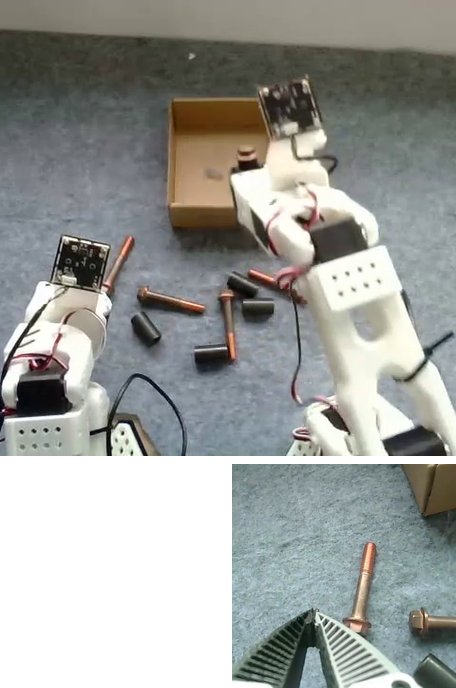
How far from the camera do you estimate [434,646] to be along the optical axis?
160 mm

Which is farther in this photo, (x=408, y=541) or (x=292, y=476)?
(x=292, y=476)

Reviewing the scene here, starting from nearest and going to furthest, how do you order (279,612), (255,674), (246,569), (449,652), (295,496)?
(255,674), (449,652), (279,612), (246,569), (295,496)

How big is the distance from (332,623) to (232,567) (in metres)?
0.142

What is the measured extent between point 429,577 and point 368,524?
0.222 ft

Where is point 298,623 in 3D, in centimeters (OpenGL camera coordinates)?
(-2.3, -2.4, -11.5)

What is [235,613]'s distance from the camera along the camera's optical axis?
0.640 ft

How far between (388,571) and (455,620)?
0.189ft

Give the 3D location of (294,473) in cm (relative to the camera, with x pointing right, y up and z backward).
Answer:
(-5.3, 10.9, -24.6)

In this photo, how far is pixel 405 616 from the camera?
0.170 meters

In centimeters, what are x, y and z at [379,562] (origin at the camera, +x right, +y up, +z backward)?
(2.8, 1.1, -19.0)

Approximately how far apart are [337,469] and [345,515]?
57mm

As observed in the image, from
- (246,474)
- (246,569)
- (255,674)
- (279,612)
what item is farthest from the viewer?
(246,474)

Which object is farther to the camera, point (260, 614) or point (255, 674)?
point (260, 614)

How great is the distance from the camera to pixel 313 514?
0.724 ft

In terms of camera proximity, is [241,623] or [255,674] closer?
[255,674]

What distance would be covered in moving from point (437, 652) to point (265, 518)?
0.624ft

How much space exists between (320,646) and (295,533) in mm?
135

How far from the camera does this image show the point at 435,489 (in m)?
0.165

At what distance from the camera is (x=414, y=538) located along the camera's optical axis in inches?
7.57

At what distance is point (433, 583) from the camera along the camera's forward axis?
176 millimetres

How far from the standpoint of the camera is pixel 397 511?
0.205 metres

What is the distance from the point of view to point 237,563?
8.46 inches
